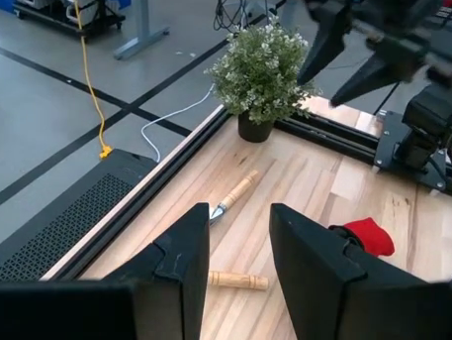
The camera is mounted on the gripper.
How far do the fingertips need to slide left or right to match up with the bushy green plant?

right by 2.2 in

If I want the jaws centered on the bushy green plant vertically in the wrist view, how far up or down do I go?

up by 0.8 in

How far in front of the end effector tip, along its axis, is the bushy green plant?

about 17.4 in

